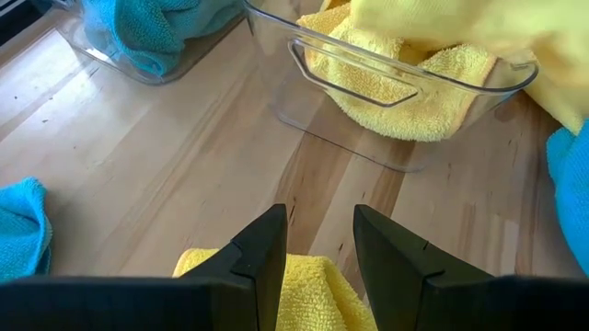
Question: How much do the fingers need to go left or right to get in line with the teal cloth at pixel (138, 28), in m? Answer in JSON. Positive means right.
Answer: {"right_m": -0.133}

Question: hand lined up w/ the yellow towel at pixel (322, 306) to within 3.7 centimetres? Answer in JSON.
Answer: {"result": false}

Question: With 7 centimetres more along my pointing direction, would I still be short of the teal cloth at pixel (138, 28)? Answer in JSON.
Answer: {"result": true}

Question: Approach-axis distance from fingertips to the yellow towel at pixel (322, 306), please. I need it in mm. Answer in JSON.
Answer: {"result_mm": 6}

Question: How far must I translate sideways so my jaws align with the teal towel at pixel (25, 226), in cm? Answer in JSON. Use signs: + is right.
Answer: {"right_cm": -19.2}

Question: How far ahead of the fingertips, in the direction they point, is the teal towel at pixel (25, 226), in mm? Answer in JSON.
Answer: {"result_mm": 75}

